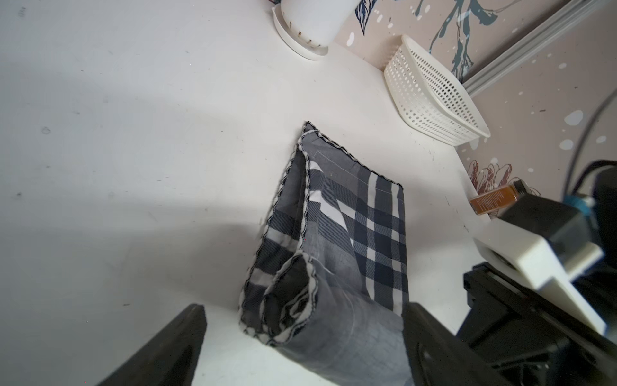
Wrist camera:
In terms of distance to the camera, between pixel 268,138 and pixel 195,297 the larger belongs to pixel 268,138.
In terms of distance to the camera, between pixel 290,80 and pixel 549,84 the larger belongs to pixel 549,84.
In terms of distance to the camera, between pixel 227,126 and pixel 381,66 the larger belongs to pixel 381,66.
